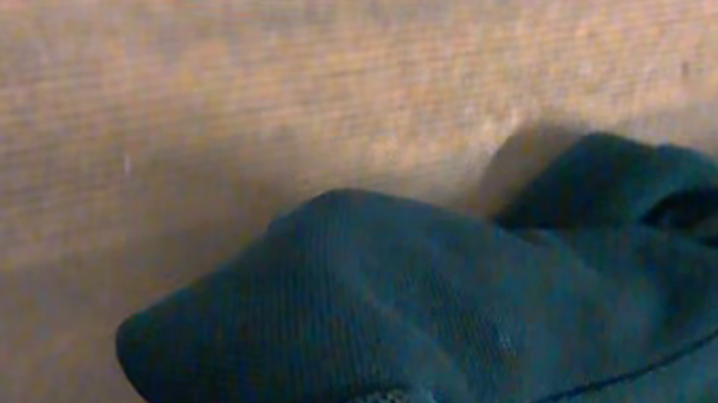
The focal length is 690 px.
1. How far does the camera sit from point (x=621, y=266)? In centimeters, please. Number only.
15.2
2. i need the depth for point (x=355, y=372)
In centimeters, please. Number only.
10.2
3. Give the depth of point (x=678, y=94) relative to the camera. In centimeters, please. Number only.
18.3
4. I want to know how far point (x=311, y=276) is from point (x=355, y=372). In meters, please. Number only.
0.020
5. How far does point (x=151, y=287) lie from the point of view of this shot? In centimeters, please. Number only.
13.5
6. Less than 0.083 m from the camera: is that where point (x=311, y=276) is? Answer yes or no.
no
